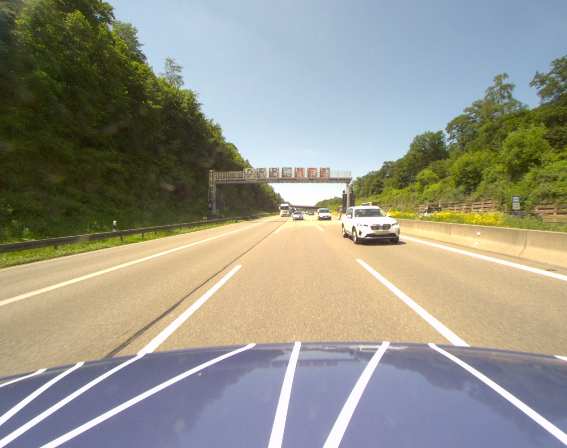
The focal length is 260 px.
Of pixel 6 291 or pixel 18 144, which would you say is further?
pixel 18 144

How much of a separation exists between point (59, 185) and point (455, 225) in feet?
86.7

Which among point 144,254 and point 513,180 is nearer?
point 144,254

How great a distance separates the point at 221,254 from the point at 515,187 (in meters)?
42.2

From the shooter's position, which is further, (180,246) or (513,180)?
(513,180)

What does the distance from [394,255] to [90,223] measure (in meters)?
19.0

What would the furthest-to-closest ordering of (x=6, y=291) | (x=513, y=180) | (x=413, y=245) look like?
(x=513, y=180)
(x=413, y=245)
(x=6, y=291)

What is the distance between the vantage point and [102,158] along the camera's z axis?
962 inches

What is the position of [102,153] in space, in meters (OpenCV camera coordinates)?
(-16.32, -6.45, 24.38)

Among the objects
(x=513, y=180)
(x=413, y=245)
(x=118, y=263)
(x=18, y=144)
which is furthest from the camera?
(x=513, y=180)

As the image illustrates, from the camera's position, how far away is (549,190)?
93.3ft

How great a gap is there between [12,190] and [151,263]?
15316 mm

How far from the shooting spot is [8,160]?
17378 mm

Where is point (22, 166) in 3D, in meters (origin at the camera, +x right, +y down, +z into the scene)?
(-17.21, -3.85, 18.21)

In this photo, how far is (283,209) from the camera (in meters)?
72.8

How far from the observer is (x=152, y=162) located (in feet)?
123

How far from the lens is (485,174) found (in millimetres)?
41311

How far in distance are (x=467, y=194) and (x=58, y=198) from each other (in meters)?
55.0

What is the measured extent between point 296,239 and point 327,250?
15.3 ft

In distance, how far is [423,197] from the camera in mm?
59984

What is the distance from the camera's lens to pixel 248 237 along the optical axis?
17.7m

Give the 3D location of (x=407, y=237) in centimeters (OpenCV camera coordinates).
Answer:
(681, 71, 1384)

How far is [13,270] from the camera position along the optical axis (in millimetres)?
9178
